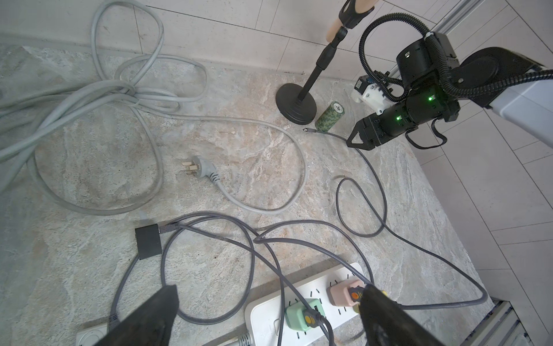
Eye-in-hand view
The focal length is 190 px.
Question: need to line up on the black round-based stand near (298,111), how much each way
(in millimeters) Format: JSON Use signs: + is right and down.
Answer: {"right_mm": 73, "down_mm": -19}

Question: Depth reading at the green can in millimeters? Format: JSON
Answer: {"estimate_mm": 453}

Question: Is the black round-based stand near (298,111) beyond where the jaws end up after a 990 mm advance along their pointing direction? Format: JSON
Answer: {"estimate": false}

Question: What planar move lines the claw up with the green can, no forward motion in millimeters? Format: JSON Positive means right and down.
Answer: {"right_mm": 148, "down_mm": -12}

